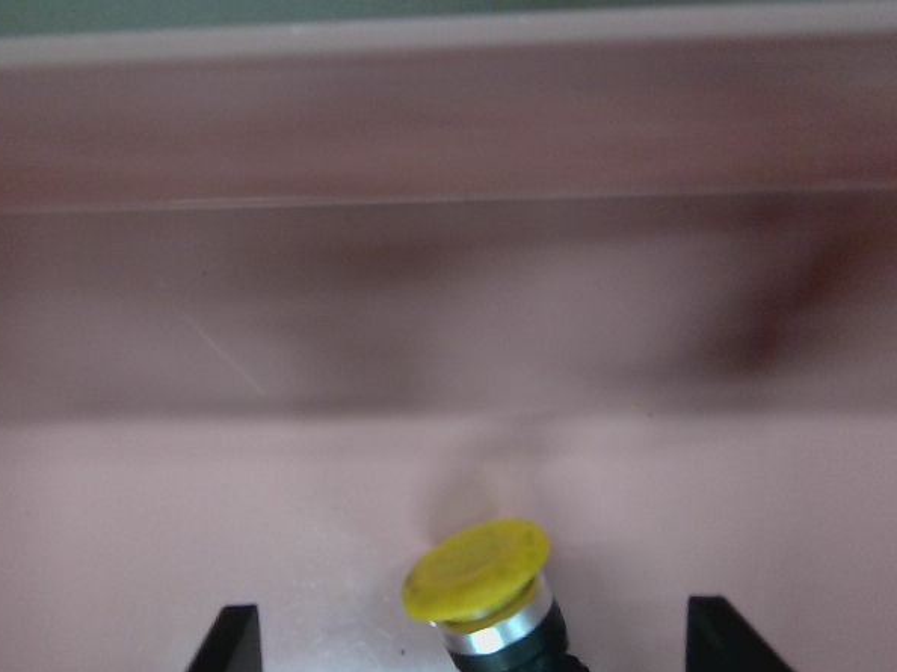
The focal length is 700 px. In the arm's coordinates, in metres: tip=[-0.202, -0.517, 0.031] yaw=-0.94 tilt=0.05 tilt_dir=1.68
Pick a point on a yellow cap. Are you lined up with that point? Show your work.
Yellow cap: at (476, 573)
Where the gripper would land: (469, 617)
Offset right in the image ~ 0.001 m
Offset up in the image ~ 0.010 m
Image right, in the arm's axes = (cos(yaw), sin(yaw)) = (cos(-0.94), sin(-0.94)) = (0.590, -0.808)
Image up, in the arm's axes = (-sin(yaw), cos(yaw)) = (0.808, 0.590)
Move = offset right * image right + offset up * image up = 0.001 * (0.590, -0.808) + 0.010 * (0.808, 0.590) = (0.009, 0.005) m
New position = tip + move = (-0.202, -0.517) + (0.009, 0.005) = (-0.193, -0.512) m
Length of the move = sqrt(0.009**2 + 0.005**2) = 0.010 m
Lined up (within 0.02 m)? 0.010 < 0.02, so yes
